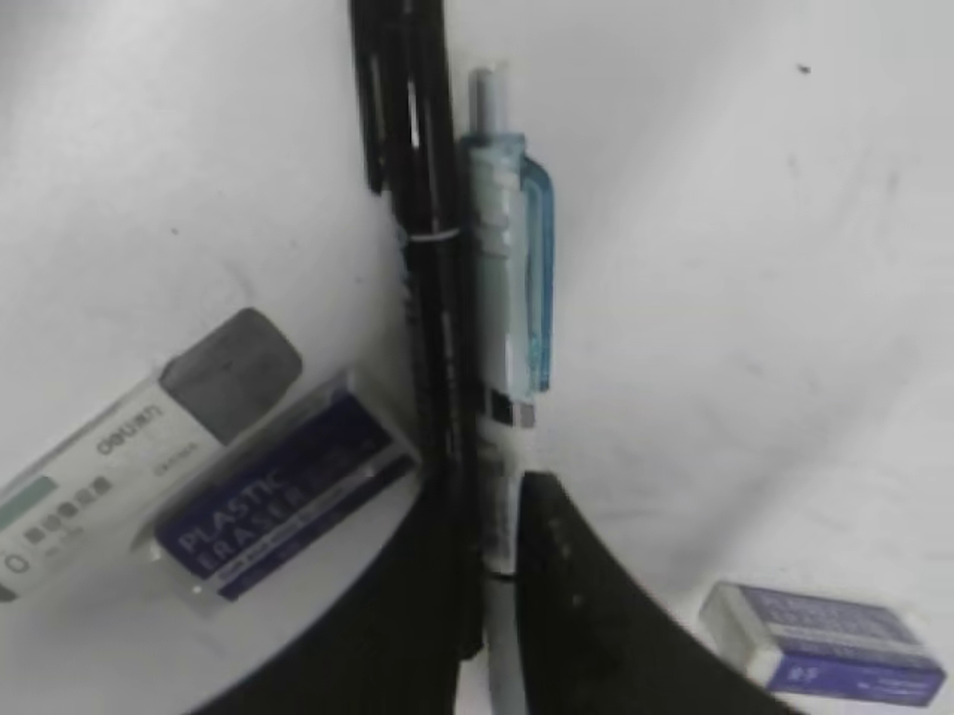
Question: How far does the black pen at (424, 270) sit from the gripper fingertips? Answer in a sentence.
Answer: The black pen at (424, 270) lies roughly 4.6 cm from the fingertips.

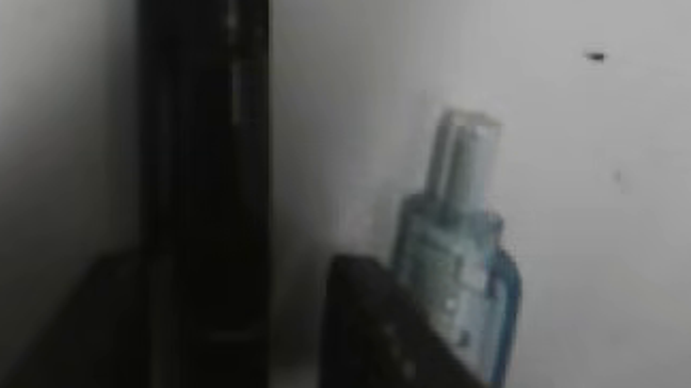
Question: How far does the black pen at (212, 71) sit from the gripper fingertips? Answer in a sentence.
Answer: The black pen at (212, 71) lies roughly 3.5 cm from the fingertips.

